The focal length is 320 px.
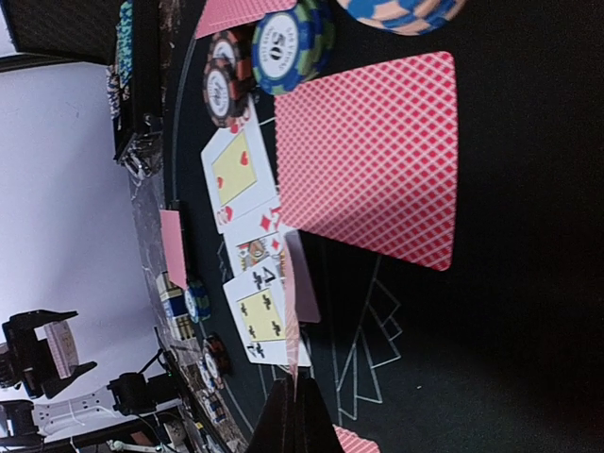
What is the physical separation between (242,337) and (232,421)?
0.180m

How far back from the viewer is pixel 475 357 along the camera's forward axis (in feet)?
0.269

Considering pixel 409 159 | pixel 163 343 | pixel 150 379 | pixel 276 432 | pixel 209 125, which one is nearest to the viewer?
pixel 276 432

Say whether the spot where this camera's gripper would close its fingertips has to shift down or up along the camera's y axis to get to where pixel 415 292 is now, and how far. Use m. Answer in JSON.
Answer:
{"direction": "up", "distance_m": 0.031}

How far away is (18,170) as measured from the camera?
1.809 feet

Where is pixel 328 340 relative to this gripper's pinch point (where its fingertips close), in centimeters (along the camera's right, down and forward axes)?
(1.6, 0.0, 4.8)

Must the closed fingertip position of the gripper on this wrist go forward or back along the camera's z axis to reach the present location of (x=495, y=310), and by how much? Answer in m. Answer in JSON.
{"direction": "back", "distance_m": 0.018}

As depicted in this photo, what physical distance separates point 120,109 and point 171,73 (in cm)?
29.3

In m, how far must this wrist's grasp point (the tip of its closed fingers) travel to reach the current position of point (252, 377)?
0.160

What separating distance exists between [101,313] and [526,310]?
33.74 inches

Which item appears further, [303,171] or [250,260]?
[250,260]

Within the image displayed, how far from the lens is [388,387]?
0.377 ft

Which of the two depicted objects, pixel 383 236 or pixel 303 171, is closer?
pixel 383 236

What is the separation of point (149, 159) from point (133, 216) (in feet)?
1.194

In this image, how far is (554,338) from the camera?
0.199ft

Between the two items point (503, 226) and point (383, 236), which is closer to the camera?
point (503, 226)

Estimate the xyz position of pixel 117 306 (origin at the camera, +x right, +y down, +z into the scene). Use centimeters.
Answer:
(-44.6, 20.1, 72.2)

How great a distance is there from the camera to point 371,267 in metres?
0.113

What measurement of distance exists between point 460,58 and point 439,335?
0.272ft

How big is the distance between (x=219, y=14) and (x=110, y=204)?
0.680 meters

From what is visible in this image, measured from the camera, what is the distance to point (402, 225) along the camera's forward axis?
0.099m

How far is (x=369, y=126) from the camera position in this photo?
4.00 inches

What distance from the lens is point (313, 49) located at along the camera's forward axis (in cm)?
10.1

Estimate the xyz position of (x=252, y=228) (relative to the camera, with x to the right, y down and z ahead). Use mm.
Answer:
(-23, 1, 183)

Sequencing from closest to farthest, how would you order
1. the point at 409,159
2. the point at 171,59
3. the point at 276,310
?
the point at 409,159, the point at 276,310, the point at 171,59

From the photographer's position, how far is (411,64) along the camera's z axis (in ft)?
0.273

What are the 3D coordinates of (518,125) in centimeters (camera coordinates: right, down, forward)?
(5.4, -2.5, 6.2)
